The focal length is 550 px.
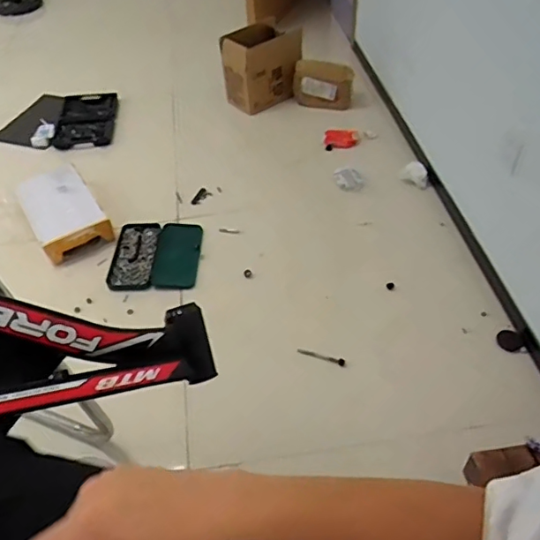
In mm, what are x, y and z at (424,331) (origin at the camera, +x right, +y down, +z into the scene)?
(369, 146, 1318)

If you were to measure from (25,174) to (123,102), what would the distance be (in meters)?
0.54

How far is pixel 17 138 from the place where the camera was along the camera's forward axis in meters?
1.92

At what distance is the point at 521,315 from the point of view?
126.4cm

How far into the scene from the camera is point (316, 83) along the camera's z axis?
184.2 centimetres

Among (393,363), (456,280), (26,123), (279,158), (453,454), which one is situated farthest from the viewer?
(26,123)

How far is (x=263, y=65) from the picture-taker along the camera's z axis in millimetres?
1848

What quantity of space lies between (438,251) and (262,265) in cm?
47.6

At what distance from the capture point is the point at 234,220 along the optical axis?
1.60 metres

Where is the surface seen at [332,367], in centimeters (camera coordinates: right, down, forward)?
(14.3, 22.4, 126.6)

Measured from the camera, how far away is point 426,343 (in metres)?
1.29

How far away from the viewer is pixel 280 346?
1.28 meters

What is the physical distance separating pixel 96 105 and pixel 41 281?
84.9 cm

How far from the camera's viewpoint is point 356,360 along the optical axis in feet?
4.16

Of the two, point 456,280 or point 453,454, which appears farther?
point 456,280

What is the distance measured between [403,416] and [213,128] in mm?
1134

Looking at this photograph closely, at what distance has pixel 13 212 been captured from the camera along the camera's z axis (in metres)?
1.64

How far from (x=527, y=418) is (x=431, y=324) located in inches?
11.43

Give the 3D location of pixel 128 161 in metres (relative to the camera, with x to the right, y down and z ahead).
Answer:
(-0.489, -0.373, 1.878)

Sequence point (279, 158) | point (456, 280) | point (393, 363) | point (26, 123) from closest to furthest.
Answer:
point (393, 363), point (456, 280), point (279, 158), point (26, 123)

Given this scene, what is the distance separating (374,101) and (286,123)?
313 mm

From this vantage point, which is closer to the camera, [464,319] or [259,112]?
[464,319]

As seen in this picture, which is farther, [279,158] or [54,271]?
[279,158]
